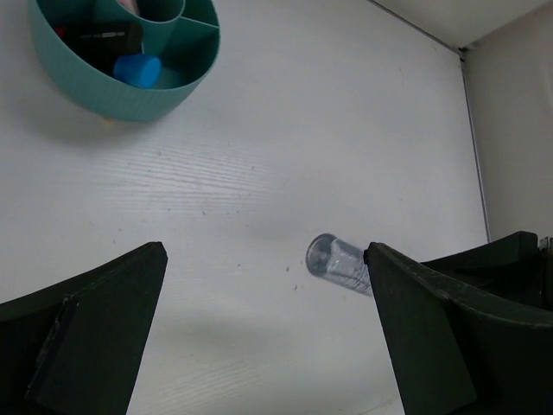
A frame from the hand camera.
Question: In this photo, does the point at x=467, y=282 lie less than 50 centimeters from the point the shot was taken from?
Answer: yes

Question: How far away from the viewer does the point at x=218, y=113 sit, in centimetres? Leave out the unit.
Answer: 41.3

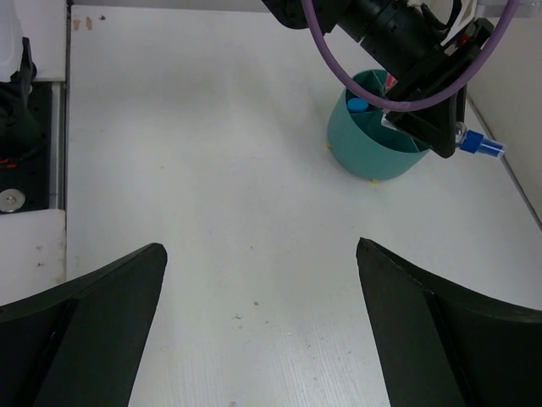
Question: In this photo, does the point at x=55, y=370 lie less than 10 centimeters from the point the shot was taken from?
Answer: yes

Question: How far away from the viewer does the point at x=306, y=382 sit, in centimetres? Leave out the unit.
Answer: 37.6

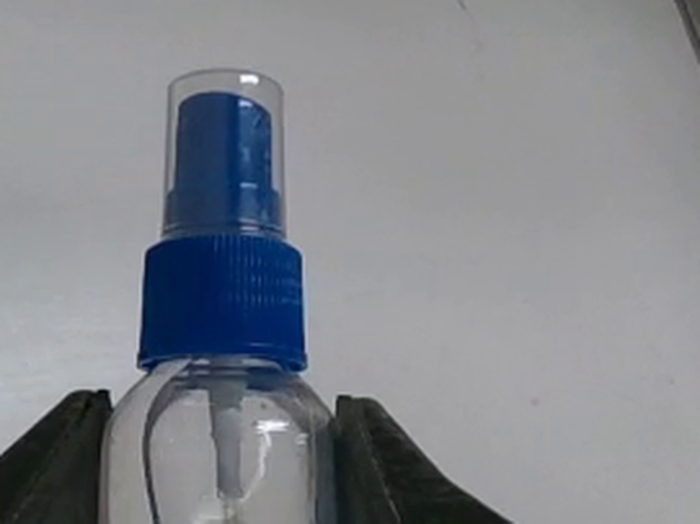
Question: In this photo, does the point at x=546, y=254 lie less than 130 centimeters from the point the shot was taken from?
Answer: yes

Question: How far away from the viewer does the point at x=272, y=494 sit, in centimetres? Leave out the unit.
Answer: 11.9

